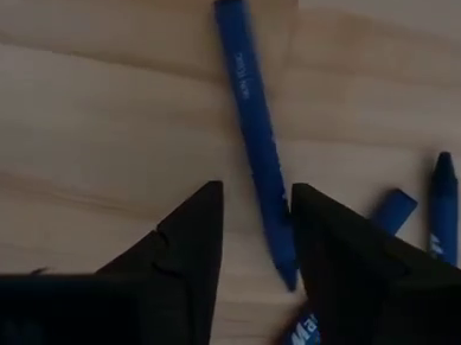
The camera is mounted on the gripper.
1. If you cut the picture in two and binned the half without the blue crayon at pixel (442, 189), which half, left or right, did you bin?
[A] right [B] left
[B]
2. Which vertical edge of the frame is the closest one to the blue crayon, left or right?
[A] right [B] left
[A]
